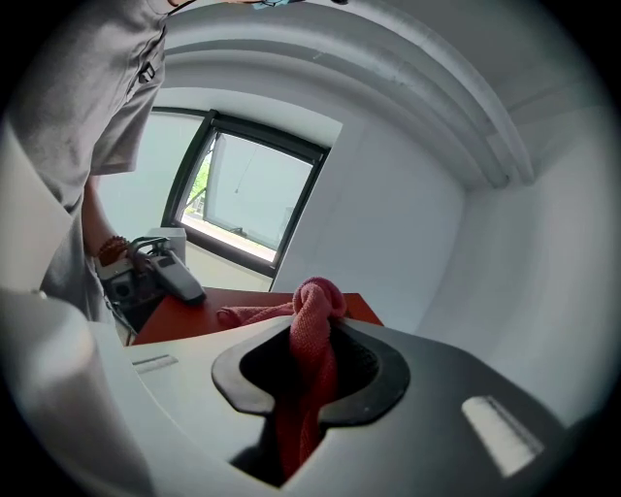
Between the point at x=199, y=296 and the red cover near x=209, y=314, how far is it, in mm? About 22mm apart.
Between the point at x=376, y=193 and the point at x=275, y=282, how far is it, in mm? About 693mm apart.
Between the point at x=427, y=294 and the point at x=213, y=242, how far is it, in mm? About 1510mm apart.
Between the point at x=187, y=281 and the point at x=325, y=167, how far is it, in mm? About 692mm apart.
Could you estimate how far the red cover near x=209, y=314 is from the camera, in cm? Its depth is about 11.8cm.
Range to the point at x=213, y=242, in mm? Looks like 894mm.
